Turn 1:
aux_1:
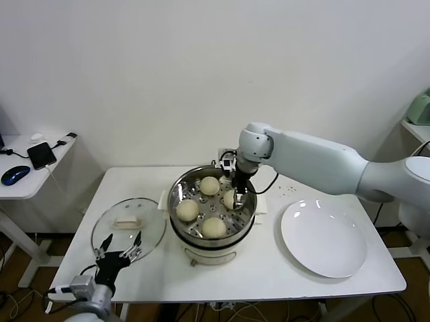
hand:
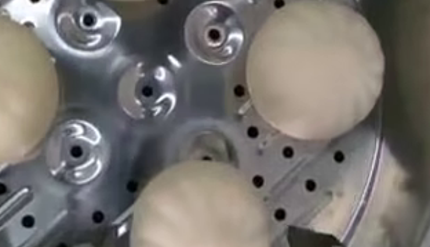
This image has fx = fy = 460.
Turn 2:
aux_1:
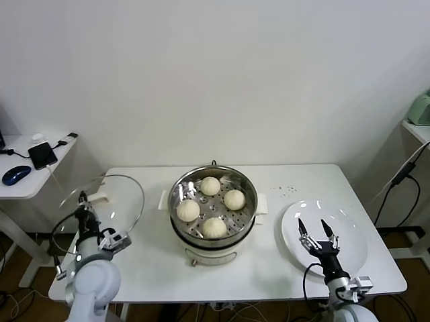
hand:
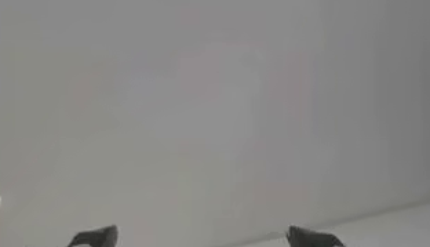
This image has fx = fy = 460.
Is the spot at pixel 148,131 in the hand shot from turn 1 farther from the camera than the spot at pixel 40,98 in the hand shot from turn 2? Nope
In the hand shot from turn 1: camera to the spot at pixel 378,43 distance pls 24.2cm
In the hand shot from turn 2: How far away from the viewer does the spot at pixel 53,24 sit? 62.5cm
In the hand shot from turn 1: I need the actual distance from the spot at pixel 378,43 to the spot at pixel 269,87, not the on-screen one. 5.9cm
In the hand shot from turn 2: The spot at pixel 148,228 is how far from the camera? 63.5cm
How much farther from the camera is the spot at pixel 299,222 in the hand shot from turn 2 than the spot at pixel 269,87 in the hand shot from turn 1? 38.4cm
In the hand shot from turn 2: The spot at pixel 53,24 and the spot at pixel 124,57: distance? 11.2cm
